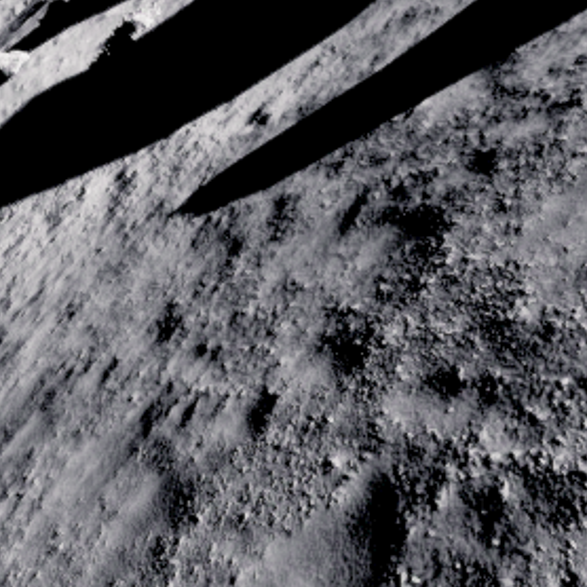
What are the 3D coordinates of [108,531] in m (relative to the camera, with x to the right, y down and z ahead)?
(-1.83, 2.35, 6.31)

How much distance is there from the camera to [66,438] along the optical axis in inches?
342

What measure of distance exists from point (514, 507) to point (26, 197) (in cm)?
2266

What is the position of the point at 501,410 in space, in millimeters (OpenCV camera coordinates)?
(1426, 833, 4668)

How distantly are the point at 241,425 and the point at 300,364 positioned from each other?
2.91ft

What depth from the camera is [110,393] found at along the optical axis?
909 cm

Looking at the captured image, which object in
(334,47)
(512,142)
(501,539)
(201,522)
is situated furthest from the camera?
(334,47)

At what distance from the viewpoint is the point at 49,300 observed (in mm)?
14545

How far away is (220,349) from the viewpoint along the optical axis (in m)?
8.31

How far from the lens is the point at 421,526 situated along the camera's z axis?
13.7 ft

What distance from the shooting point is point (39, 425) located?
31.4 ft

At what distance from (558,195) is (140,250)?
9.32 metres

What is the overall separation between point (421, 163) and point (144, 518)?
600 cm

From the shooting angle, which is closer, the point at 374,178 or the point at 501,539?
the point at 501,539

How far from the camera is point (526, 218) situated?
6.65 metres

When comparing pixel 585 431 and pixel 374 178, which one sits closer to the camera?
pixel 585 431

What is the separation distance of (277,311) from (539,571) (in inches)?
204

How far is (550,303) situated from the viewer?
5355 mm

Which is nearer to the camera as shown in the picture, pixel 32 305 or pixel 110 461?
pixel 110 461

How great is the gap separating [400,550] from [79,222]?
641 inches

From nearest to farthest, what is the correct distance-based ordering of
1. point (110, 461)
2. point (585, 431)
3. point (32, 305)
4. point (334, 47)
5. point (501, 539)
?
point (501, 539), point (585, 431), point (110, 461), point (32, 305), point (334, 47)

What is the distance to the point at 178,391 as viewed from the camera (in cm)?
800

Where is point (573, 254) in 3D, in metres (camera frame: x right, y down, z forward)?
(2.26, -0.28, 5.71)
